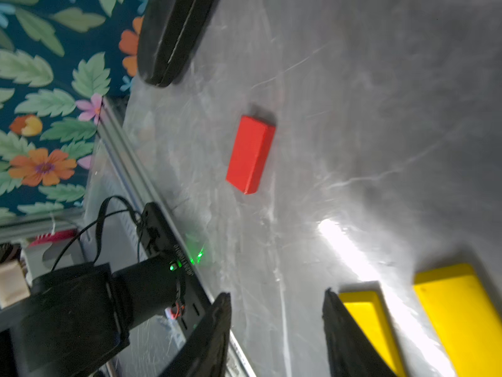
**In this picture, the yellow block at pixel (x=477, y=342) is left of the gripper or right?**
Right

**Based on the hand-eye camera, up or down to aim at the red block at pixel (x=255, y=134)?**
Up

**The red block at pixel (x=255, y=134) sits on which side of the fingers, left or right?**
Left

**tcp to the red block at pixel (x=255, y=134) along the approach axis, how far**
10.9cm

**Report the yellow block at pixel (x=477, y=342)'s offset above or below the gripper's aim line in the gripper frame.**
Down 2.9cm

**What's the depth of the yellow block at pixel (x=477, y=342) in this frame?**
11.0cm

